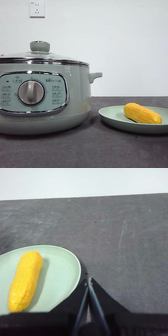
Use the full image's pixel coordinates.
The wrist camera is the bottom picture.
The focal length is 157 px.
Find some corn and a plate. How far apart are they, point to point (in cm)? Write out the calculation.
Corn: at (25, 279), depth ≈ 25.5 cm
Plate: at (61, 269), depth ≈ 32.0 cm
Gap across the image ≈ 4.7 cm
Depth gap = 32.0 - 25.5 = 6.5 cm
Distance = √(gap across the image² + depth gap²) = √(4.7² + 6.5²) = 8.0 cm
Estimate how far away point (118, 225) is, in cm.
47.9
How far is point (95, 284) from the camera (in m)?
0.115
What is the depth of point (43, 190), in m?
0.758
